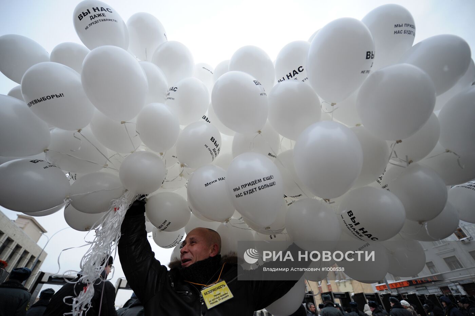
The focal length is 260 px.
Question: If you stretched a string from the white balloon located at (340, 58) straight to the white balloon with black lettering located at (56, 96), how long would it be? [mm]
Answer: 1070 millimetres

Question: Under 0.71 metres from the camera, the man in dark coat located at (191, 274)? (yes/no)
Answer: No

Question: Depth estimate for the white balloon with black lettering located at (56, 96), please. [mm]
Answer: 978 millimetres

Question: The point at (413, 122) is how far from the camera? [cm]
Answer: 88.2 centimetres

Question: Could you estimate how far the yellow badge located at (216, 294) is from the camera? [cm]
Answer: 99.2 centimetres

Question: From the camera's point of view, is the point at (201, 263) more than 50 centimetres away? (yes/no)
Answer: Yes

